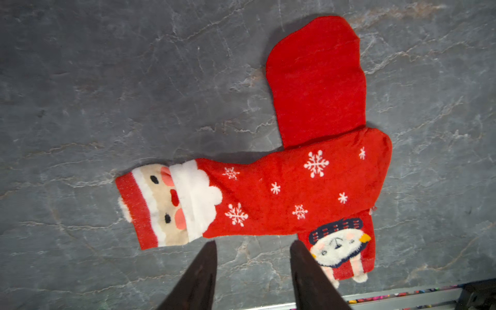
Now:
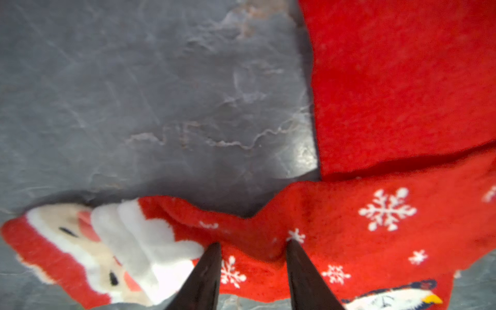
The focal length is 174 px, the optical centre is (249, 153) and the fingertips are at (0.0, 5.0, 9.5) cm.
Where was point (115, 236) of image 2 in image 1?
[180, 180]
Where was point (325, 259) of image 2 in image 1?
[292, 201]
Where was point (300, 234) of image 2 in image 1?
[277, 186]
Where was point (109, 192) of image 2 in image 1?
[182, 160]
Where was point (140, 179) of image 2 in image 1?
[200, 151]
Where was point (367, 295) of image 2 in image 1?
[324, 234]
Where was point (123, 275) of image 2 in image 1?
[174, 214]
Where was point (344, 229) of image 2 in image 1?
[298, 177]
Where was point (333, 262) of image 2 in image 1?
[297, 203]
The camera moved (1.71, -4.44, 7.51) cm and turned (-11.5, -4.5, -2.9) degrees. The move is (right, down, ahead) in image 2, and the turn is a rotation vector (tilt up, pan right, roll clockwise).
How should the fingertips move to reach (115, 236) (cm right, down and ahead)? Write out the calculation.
Same point in image 1: (180, 180)
Lens distortion: small
Without the rotation = (180, 180) rotated by (11.5, 4.5, 2.9) degrees = (196, 142)
Shift in y = 142 − 236 = -94 px
Pixels from centre = 142 − 153 = -11 px
Depth = (focal length × move down − pixels from centre × move ahead) ÷ shift = (174 × (-4.44) − (-11) × 7.51) ÷ (-94) = (-772.56 − (-82.61)) ÷ (-94) = -689.95 ÷ (-94) = 7.3 cm
Right of the camera ≈ -5.7 cm
Down from the camera ≈ 3.3 cm
Offset = (right, down, depth) − fingertips = (-5.7, 3.3, 7.3) − (0.0, 5.0, 9.5) = (-5.7, -1.7, -2.2) cm
Between the fingers? no
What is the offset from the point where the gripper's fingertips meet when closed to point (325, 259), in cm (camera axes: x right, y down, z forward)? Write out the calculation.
Same point in image 1: (292, 201)
Lens distortion: small
Without the rotation = (292, 201) rotated by (11.5, 4.5, 2.9) degrees = (303, 168)
Shift in y = 168 − 259 = -91 px
Pixels from centre = 168 − 153 = 15 px
Depth = (focal length × move down − pixels from centre × move ahead) ÷ shift = (174 × (-4.44) − 15 × 7.51) ÷ (-91) = (-772.56 − 112.65) ÷ (-91) = -885.21 ÷ (-91) = 9.7 cm
Right of the camera ≈ 4.2 cm
Down from the camera ≈ 5.6 cm
Offset = (right, down, depth) − fingertips = (4.2, 5.6, 9.7) − (0.0, 5.0, 9.5) = (4.2, 0.6, 0.2) cm
Between the fingers? maybe
